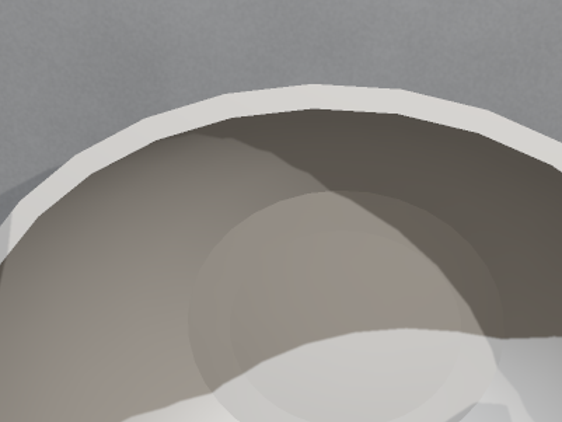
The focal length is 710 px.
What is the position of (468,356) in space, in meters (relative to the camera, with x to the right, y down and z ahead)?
(0.039, 0.030, 0.144)

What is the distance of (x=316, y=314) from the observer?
0.475 feet

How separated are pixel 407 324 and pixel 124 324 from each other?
0.184ft

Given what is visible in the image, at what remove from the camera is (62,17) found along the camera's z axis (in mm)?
132

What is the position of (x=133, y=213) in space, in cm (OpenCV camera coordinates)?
(-2.5, 0.1, 12.2)

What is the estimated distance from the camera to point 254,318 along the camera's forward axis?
14.7 centimetres

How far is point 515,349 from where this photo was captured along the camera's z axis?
14.0 cm

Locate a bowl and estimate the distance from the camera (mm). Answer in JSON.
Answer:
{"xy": [339, 354], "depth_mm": 148}

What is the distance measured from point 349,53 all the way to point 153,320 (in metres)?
0.064

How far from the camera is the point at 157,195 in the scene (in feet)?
0.398

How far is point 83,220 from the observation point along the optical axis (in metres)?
0.113

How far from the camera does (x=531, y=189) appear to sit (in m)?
0.109

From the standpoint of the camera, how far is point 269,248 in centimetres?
14.0
